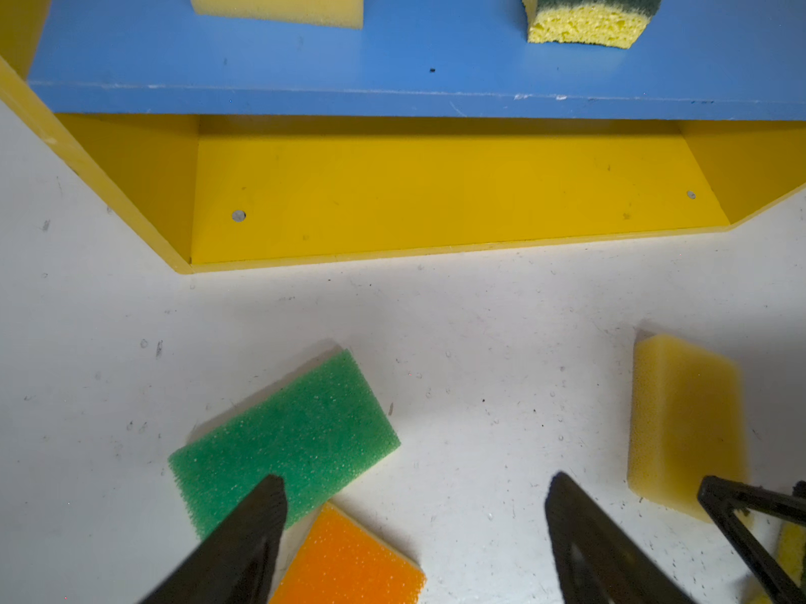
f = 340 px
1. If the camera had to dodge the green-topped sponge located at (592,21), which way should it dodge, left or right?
left
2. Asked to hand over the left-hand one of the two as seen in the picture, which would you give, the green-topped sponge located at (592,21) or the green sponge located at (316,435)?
the green sponge
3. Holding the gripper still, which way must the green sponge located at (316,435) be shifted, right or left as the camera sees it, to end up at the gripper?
right
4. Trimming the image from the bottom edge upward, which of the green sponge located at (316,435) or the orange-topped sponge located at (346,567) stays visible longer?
the green sponge
